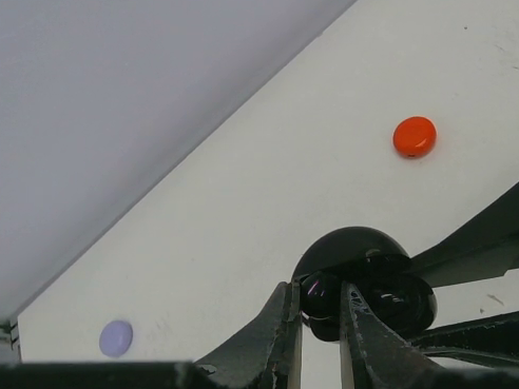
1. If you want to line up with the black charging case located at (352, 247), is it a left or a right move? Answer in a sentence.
Measured against the claw, the black charging case located at (352, 247) lies right.
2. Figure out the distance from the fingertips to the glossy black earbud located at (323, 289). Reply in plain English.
Straight-line range from the fingertips to the glossy black earbud located at (323, 289): 0.004 m.
